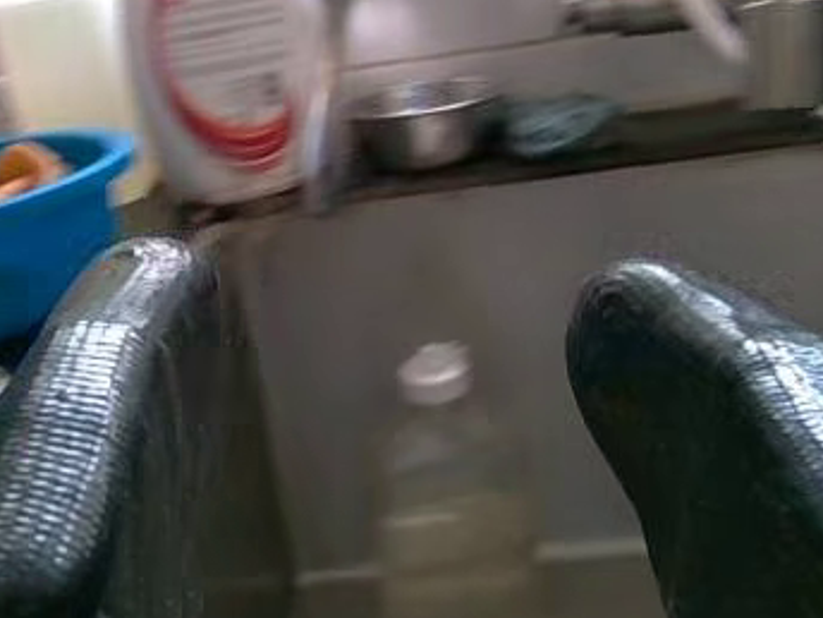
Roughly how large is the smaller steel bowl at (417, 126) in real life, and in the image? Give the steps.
Actual span ~ 7.0 cm
Endpoints: (360, 138), (498, 110)
Span in the image = sqrt((498 - 360)**2 + (138 - 110)**2) = 141 px
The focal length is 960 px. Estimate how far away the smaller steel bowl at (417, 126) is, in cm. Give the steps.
Depth = focal length * actual span / span in the image = 960 * 7.0 / 141 = 47.7 cm
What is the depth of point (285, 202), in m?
0.479
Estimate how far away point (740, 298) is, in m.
0.082
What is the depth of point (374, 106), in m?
0.491
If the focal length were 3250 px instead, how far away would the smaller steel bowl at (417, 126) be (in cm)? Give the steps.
Depth = focal length * actual span / span in the image = 3250 * 7.0 / 141 = 161.3 cm
